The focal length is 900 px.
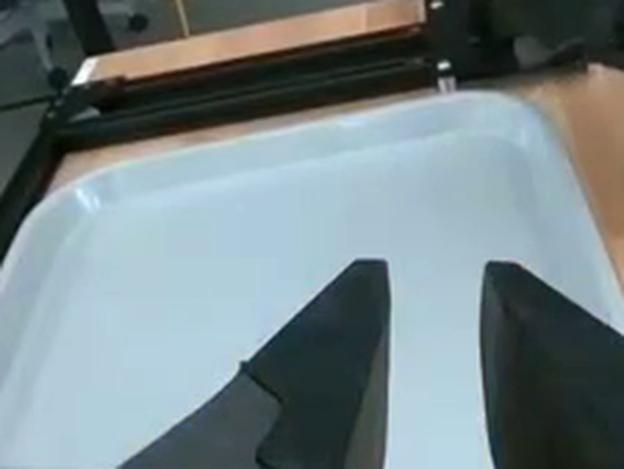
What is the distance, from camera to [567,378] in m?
0.074

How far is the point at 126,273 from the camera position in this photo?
57.5 cm

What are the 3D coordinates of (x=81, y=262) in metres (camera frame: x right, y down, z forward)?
(-0.149, 0.017, 0.595)

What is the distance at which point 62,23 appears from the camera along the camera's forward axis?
10.162 ft

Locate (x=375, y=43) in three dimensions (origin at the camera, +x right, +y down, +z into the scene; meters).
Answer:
(0.051, -0.153, 0.707)

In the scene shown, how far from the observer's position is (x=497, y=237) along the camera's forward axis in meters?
0.515

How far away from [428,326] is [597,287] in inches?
3.49

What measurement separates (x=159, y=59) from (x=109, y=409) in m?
0.410

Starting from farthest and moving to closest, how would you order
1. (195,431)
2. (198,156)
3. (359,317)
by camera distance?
(198,156)
(359,317)
(195,431)

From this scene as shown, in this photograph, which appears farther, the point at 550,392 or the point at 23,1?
the point at 23,1

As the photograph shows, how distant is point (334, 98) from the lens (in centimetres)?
67.2

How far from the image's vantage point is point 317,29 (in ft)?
2.547

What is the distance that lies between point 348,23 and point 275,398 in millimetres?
730

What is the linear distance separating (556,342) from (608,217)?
451 mm

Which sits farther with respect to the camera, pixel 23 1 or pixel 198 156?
pixel 23 1

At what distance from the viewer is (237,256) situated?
56.0 cm

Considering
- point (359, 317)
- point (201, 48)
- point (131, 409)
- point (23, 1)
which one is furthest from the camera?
point (23, 1)

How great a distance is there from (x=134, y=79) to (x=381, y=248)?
0.334m

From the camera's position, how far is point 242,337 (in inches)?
19.73

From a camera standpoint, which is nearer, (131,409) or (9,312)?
(131,409)

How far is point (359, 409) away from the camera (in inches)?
2.75

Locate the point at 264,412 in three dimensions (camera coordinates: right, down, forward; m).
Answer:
(-0.003, 0.013, 0.069)

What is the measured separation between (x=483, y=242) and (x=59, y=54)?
2.764 m
